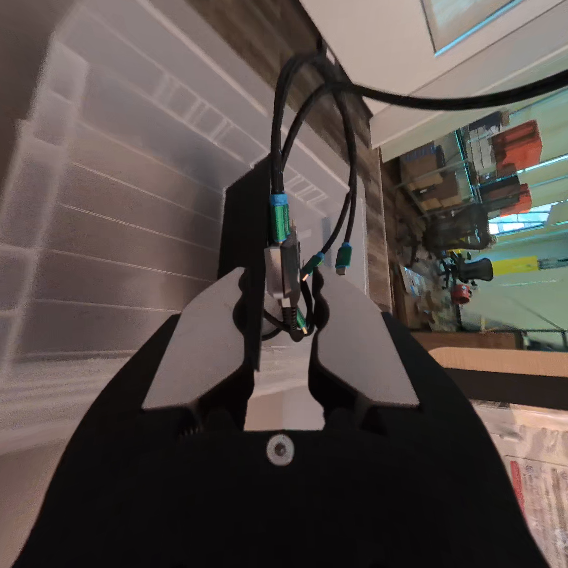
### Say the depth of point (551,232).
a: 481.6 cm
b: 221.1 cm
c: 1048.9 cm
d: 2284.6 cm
a

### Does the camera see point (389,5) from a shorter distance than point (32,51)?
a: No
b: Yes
a

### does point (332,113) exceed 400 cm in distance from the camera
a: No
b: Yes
a

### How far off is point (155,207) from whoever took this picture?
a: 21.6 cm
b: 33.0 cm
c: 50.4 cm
a

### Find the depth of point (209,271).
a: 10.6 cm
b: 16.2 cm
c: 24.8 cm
c

